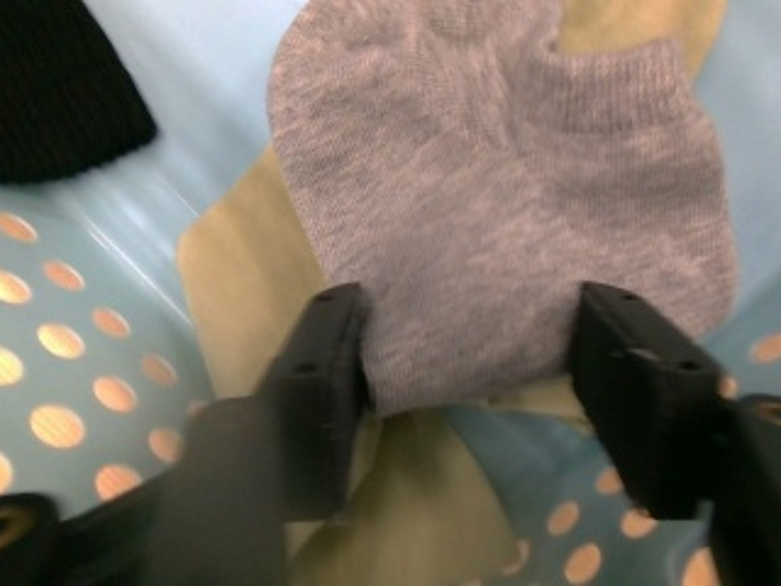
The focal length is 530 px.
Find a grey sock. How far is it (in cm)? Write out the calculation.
Pixel: (506, 184)
Opposite edges: (308, 227), (698, 109)
Span in pixels = √((698 − 308)² + (227 − 109)²) = 407 px
Physical span ≈ 7.3 cm
Depth = focal length × physical span / span in pixels = 530 × 7.3 / 407 = 9.5 cm
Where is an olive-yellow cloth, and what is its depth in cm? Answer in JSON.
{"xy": [423, 533], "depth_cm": 12.1}
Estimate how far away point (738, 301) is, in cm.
13.3
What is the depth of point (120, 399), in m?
0.11
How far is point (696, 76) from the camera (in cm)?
12.8
